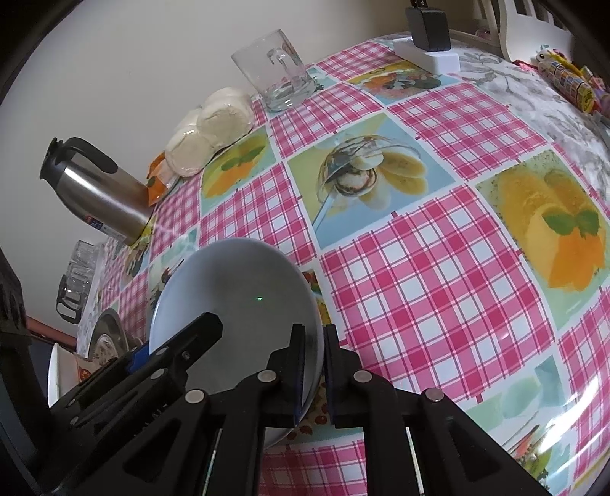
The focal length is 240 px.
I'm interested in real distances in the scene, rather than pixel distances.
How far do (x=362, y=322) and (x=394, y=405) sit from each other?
0.076 metres

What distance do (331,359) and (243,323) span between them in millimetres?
78

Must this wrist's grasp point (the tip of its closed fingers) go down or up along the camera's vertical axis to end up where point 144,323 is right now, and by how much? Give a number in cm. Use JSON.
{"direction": "down", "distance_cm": 3.6}

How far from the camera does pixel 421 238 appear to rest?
138mm

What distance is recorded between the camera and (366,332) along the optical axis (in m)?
0.133

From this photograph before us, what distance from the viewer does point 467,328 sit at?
0.107 metres

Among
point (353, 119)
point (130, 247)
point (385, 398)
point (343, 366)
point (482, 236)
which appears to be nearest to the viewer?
point (385, 398)

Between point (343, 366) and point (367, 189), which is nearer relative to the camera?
point (343, 366)

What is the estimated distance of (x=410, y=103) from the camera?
0.599 ft

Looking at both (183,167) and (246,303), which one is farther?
(183,167)

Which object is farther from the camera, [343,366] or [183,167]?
[183,167]

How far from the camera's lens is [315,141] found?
21.7cm

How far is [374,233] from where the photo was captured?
154 millimetres

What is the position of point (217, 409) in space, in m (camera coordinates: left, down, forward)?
(0.031, 0.047, 0.064)

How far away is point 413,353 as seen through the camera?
0.116m

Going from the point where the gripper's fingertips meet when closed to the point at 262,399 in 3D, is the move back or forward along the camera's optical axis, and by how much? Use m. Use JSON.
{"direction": "back", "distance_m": 0.061}

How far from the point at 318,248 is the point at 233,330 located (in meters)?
0.083

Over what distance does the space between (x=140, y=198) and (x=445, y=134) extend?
1.576 ft

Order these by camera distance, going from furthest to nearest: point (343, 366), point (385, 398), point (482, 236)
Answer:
point (482, 236) → point (343, 366) → point (385, 398)

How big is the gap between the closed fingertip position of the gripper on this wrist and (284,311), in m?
0.021

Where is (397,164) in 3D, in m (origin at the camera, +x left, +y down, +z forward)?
(-0.071, -0.084, 0.165)

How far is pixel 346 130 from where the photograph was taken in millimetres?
204

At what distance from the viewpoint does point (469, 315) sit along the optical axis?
10.8 centimetres

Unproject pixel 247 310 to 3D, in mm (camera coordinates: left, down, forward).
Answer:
(40, 27, 147)

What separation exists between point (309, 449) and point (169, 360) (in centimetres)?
10.2

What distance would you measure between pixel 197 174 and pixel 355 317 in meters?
0.324

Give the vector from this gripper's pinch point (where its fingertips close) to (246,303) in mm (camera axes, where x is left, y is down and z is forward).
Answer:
(42, -14, 18)
